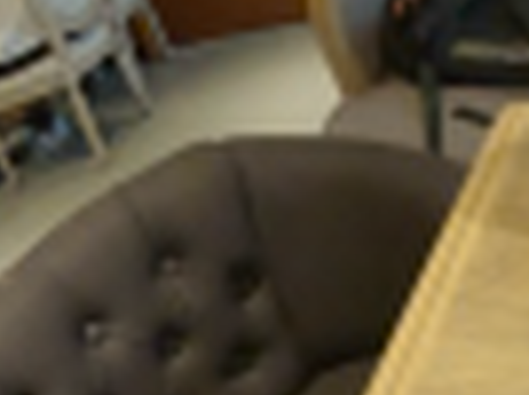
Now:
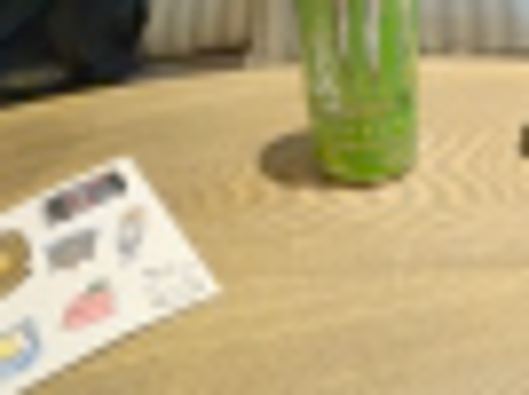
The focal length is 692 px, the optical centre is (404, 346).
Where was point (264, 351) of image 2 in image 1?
out of view
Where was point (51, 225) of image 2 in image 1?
out of view
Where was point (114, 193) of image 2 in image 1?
out of view
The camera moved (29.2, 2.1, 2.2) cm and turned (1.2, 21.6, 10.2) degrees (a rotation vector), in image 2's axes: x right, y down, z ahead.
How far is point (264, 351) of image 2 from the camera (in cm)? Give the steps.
Match in image 1: out of view, so can't triangulate
Depth ≈ 28.4 cm
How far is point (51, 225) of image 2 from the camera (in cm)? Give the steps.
Match in image 1: out of view, so can't triangulate
Depth ≈ 35.0 cm
